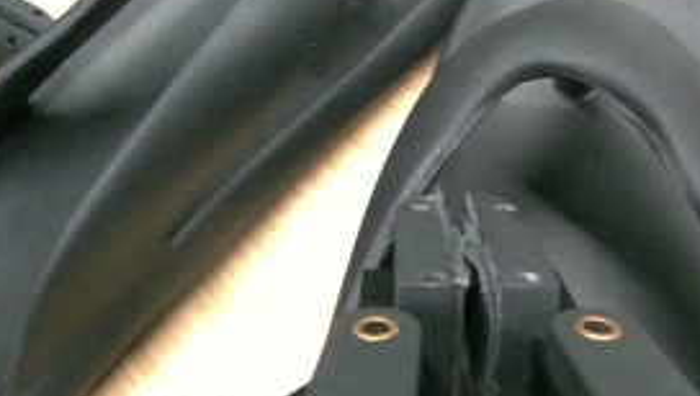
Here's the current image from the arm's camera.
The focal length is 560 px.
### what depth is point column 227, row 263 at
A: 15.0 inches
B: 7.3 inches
B

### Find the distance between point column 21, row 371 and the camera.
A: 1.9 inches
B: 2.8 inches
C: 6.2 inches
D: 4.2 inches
C

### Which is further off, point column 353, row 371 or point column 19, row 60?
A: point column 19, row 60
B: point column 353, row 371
A

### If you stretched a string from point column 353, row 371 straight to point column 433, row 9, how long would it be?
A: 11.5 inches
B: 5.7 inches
B

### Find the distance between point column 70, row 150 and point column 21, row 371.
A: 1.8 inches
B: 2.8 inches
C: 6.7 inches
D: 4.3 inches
B

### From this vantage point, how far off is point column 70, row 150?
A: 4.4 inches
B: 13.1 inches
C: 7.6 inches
C

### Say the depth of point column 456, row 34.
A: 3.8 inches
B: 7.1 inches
B

